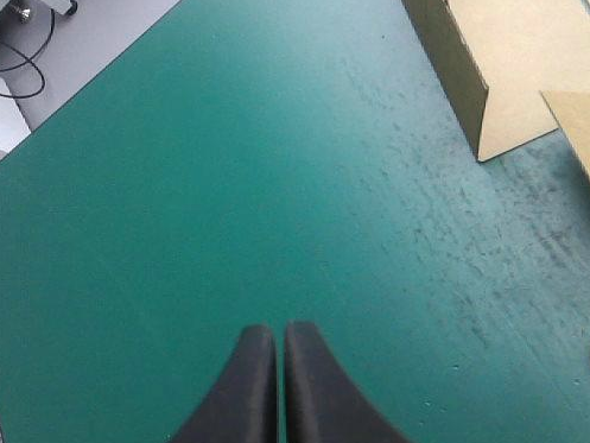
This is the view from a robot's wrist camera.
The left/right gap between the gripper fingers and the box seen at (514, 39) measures 0.170 meters right.
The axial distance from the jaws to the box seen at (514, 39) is 0.324 meters.
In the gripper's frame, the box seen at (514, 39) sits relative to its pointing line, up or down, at 0.039 meters up.
